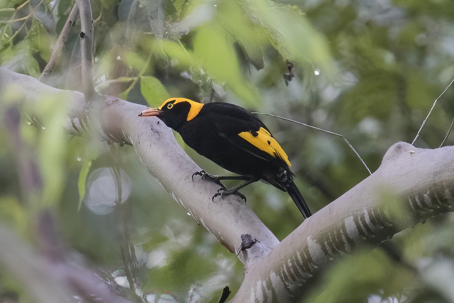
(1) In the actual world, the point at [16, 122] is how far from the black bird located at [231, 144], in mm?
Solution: 295 mm
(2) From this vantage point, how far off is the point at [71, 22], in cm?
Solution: 88.3 cm
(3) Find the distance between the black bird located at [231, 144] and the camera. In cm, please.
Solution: 74.7 cm
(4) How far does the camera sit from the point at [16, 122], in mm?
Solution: 819 mm
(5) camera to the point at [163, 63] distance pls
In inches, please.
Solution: 31.7 in
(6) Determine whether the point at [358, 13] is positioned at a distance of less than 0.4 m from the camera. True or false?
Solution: false
